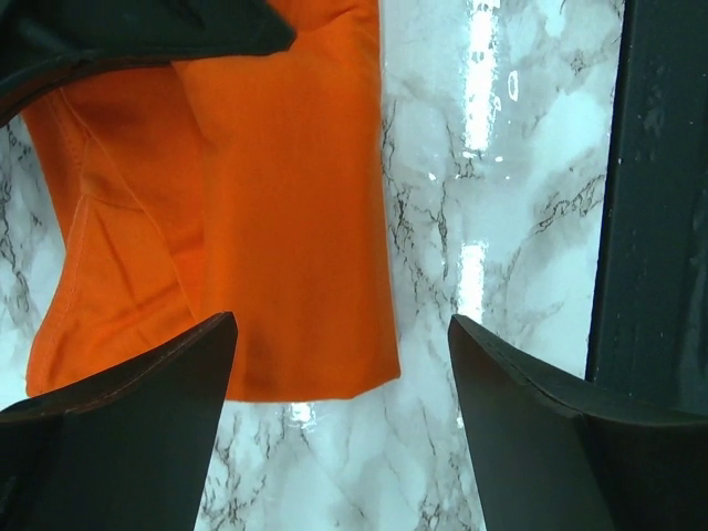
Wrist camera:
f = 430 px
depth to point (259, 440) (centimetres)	23.0
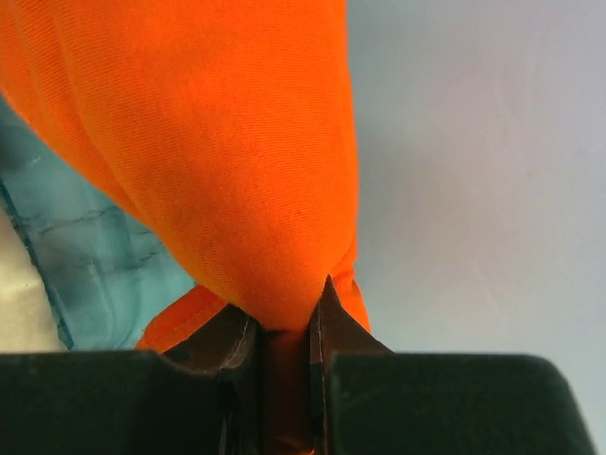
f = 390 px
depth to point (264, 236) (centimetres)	9.4
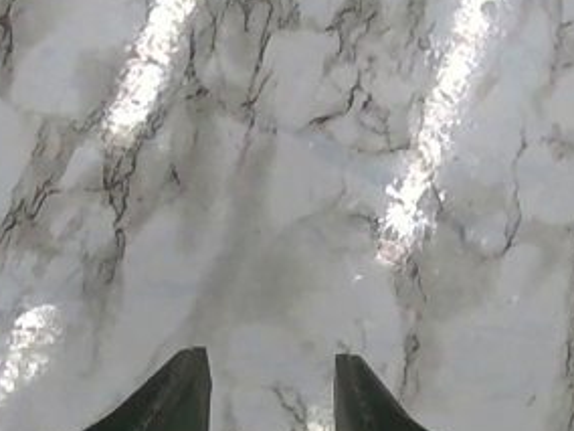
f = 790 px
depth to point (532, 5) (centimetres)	35.2
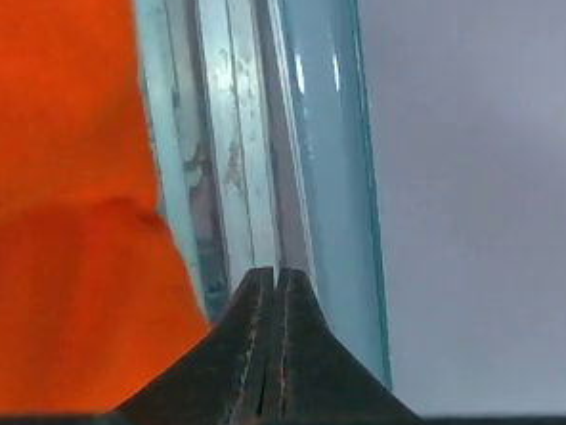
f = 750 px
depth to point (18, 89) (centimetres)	15.5
